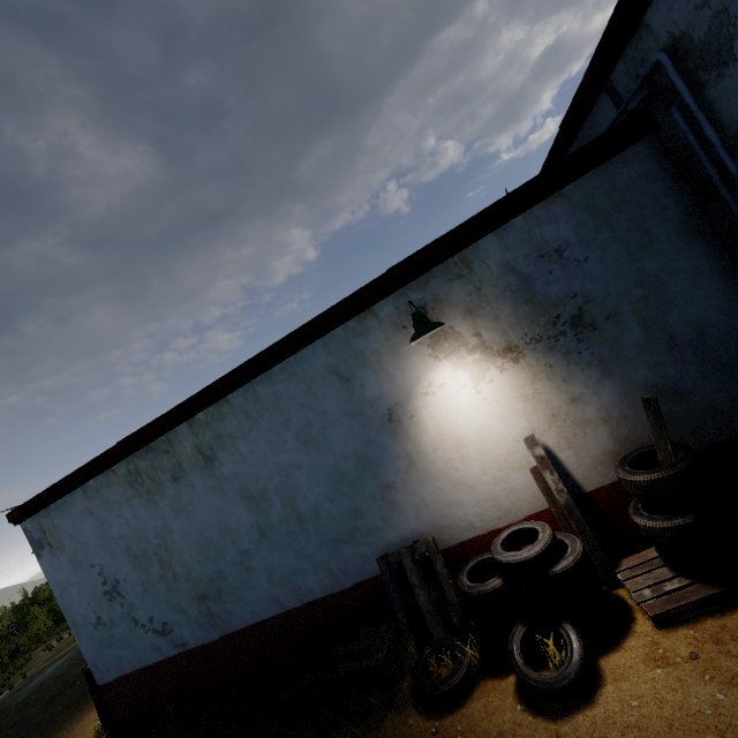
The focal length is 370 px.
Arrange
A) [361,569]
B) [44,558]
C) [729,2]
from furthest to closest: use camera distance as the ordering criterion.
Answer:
[44,558] > [361,569] > [729,2]

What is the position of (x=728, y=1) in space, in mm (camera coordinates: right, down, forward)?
(2519, -2576, 2588)

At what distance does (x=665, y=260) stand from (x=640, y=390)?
1.40 meters

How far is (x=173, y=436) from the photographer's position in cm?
565

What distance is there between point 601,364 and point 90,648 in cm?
926

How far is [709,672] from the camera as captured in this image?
109 inches

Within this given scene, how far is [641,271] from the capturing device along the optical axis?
396cm

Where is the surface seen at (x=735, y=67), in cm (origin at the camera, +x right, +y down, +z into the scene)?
(275, -227, 277)

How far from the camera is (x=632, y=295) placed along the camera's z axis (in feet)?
13.1

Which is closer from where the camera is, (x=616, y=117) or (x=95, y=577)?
(x=616, y=117)

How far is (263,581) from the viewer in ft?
17.9

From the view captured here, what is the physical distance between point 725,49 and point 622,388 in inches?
115

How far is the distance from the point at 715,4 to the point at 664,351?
285 centimetres

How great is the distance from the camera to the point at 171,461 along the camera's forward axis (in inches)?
224

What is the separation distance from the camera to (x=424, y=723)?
357cm

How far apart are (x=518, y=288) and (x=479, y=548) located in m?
3.22

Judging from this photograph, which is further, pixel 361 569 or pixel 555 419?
pixel 361 569

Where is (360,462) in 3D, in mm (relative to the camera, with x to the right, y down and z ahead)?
(-116, 1256, 4930)

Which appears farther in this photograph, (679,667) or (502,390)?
(502,390)

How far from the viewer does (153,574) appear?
19.6ft

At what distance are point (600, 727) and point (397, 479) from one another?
2763mm

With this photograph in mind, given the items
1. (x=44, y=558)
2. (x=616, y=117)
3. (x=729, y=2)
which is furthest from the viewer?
(x=44, y=558)

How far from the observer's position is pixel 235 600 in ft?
18.4
